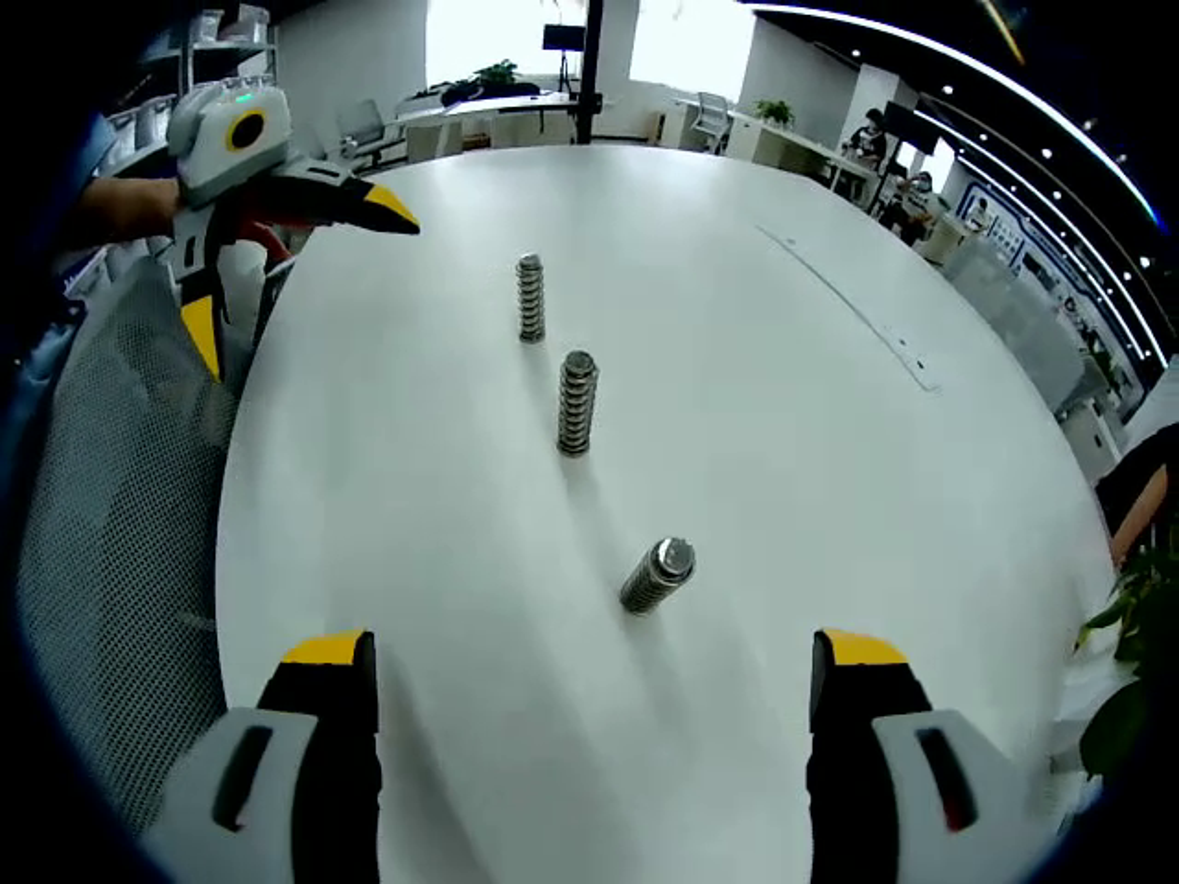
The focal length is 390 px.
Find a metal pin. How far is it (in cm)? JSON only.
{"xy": [665, 569], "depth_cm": 11.7}
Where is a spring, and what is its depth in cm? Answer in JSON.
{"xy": [529, 271], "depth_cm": 19.7}
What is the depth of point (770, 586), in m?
0.166
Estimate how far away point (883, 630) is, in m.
0.153
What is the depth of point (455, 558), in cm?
16.0
